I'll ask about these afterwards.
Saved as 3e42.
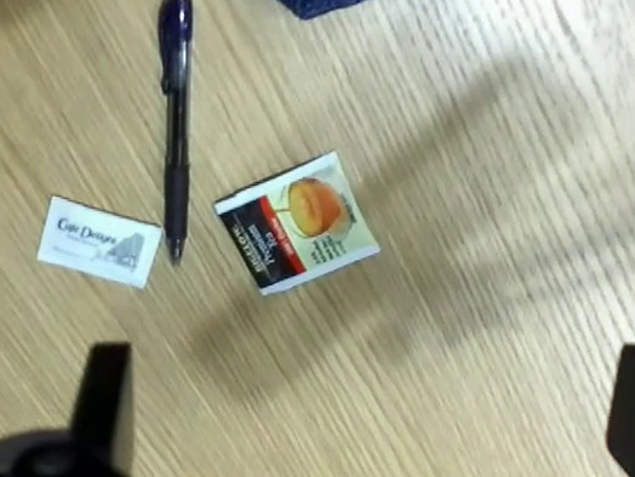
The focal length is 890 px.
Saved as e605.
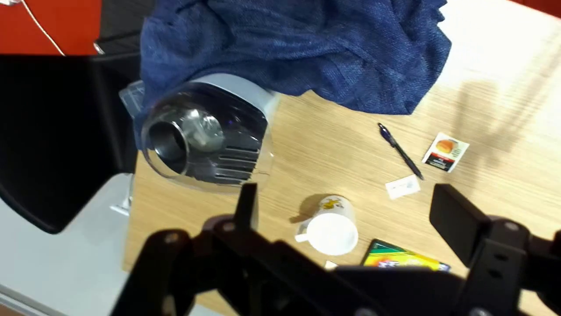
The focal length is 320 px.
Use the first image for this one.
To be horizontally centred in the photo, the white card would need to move right.
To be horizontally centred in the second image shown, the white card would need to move left.
